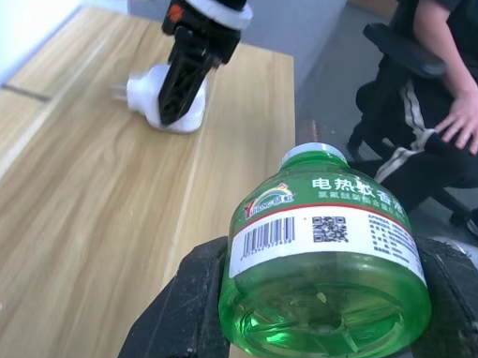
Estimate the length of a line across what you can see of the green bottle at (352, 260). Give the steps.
Actual size ≈ 3.8 cm
Endpoints: (228, 243), (423, 271)
Apparent size = √((423 - 228)² + (271 - 243)²) = 197 px
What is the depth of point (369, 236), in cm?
6.6
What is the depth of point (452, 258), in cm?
7.4
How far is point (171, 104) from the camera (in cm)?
31.3
